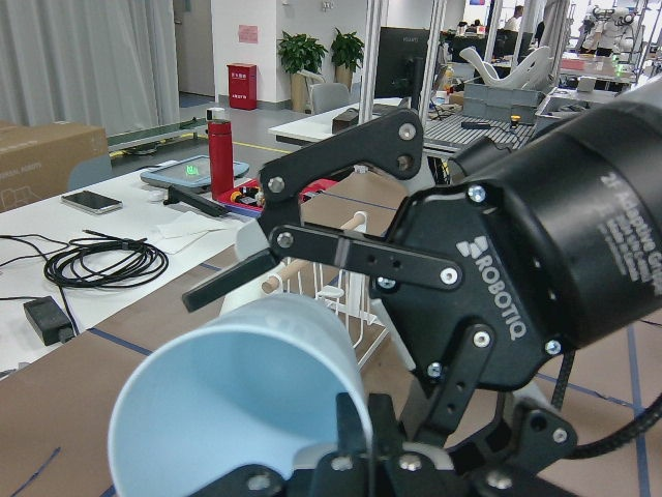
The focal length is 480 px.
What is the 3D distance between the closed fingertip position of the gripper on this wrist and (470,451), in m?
0.057

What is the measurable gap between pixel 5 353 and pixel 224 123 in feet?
2.518

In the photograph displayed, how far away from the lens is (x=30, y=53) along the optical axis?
10.713 ft

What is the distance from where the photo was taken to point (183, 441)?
0.576ft

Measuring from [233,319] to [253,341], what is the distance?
0.045 m

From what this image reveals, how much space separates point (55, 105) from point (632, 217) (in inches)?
162.62

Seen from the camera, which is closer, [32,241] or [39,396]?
[39,396]

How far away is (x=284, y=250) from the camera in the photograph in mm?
164

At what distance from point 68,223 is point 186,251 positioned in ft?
1.113

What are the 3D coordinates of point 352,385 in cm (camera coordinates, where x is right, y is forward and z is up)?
(0.5, 13.7, -3.9)

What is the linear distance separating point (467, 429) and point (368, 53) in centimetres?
101.3

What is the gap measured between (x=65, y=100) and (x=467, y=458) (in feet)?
13.581

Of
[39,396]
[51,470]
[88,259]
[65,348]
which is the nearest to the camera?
[51,470]

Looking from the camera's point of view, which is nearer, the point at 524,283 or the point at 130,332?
the point at 524,283

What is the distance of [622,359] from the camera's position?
0.711 metres

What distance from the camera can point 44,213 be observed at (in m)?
1.214

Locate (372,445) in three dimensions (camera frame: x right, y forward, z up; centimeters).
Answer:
(1.0, 12.5, -5.1)

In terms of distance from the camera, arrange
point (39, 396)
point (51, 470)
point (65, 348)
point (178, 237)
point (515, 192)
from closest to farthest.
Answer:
point (515, 192)
point (51, 470)
point (39, 396)
point (65, 348)
point (178, 237)

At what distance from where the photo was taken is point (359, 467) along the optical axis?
0.369 ft

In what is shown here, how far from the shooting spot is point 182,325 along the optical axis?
0.714 meters

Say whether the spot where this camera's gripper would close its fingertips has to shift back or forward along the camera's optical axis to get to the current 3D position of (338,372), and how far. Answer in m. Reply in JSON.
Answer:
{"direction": "back", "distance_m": 0.024}

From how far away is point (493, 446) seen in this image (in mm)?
187

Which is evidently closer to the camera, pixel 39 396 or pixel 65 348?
pixel 39 396

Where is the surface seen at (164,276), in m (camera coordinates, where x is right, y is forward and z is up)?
(-0.344, 0.979, -0.054)

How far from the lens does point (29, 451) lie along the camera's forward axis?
19.69 inches

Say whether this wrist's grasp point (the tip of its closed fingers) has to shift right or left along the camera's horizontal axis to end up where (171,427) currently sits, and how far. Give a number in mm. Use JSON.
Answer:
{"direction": "left", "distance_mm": 71}

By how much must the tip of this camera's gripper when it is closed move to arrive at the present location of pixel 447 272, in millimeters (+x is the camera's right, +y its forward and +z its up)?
(26, 2, 50)
